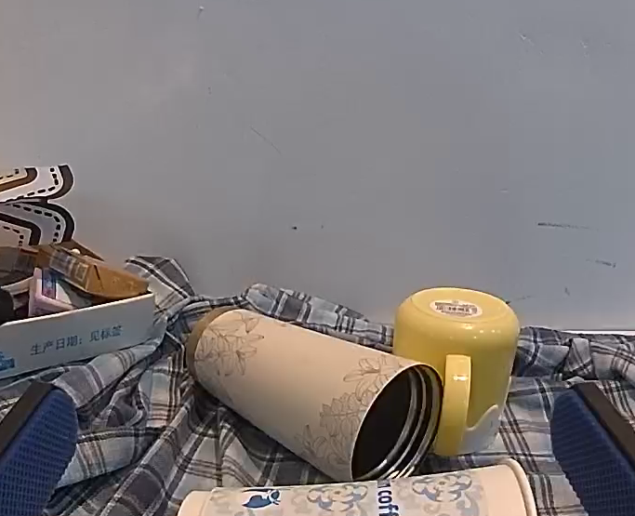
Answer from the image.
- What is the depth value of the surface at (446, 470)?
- 331mm.
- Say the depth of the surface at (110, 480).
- 285mm.
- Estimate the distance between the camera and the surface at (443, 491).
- 198mm.
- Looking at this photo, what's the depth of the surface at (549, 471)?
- 325mm.
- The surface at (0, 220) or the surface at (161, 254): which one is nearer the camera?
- The surface at (0, 220).
